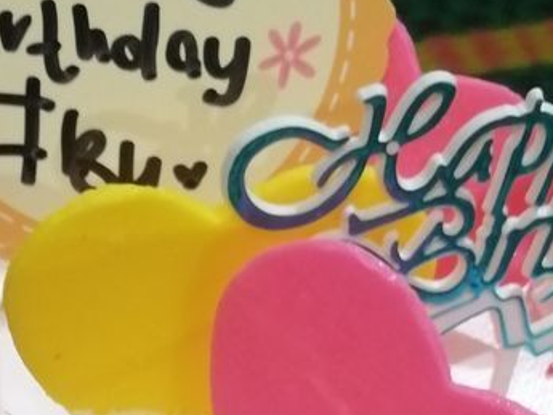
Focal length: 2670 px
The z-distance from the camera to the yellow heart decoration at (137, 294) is 17 inches.
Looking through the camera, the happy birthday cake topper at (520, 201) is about 17 inches away.
